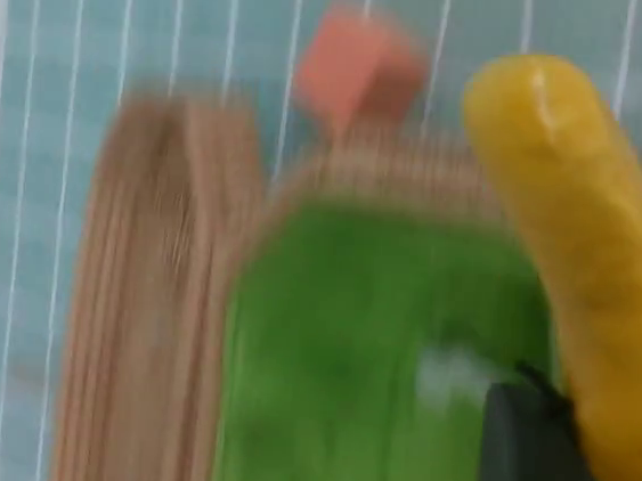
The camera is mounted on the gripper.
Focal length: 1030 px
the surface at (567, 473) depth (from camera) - 97 millimeters.
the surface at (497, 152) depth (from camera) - 99 millimeters.
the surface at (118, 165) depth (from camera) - 443 millimeters.
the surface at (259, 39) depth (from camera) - 466 millimeters.
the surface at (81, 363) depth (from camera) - 453 millimeters.
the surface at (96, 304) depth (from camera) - 453 millimeters.
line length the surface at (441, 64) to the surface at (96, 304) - 183 millimeters.
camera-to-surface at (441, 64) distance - 404 millimeters.
